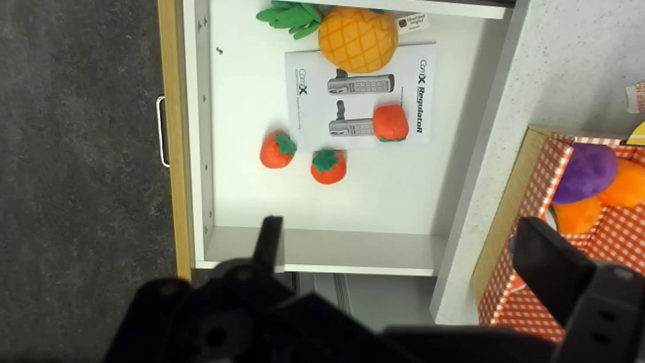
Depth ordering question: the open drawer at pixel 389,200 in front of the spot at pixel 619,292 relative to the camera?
no
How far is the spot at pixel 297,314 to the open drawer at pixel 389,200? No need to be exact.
Straight line: 24in.
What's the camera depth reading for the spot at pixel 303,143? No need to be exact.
I'd say 25in.
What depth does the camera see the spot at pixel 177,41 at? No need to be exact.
18in from the camera.
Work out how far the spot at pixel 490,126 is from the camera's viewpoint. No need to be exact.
Around 20in.
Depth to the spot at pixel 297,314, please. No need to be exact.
Roughly 4in.
